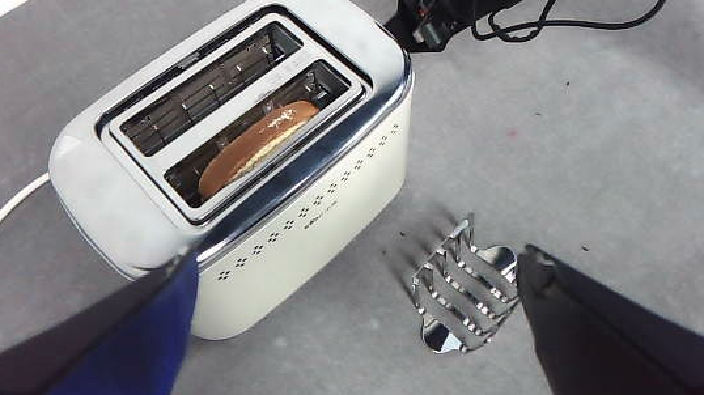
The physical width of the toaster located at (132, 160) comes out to 25 cm.
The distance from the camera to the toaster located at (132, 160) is 39 cm.
